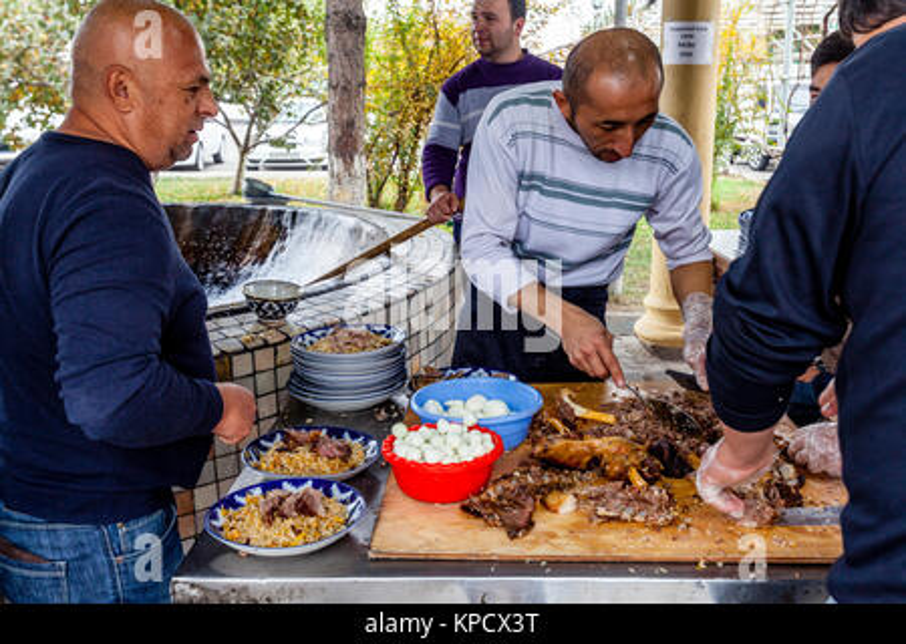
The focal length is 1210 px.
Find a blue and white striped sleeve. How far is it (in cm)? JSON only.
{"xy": [494, 216], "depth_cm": 259.2}
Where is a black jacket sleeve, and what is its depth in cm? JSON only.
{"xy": [788, 268], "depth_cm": 151.1}
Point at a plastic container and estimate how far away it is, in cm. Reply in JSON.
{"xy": [488, 389], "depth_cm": 230.0}
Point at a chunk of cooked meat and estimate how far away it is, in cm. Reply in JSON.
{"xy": [518, 496], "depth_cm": 195.0}
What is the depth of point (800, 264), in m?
1.503
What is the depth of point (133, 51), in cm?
186.4
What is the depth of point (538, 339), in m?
2.896
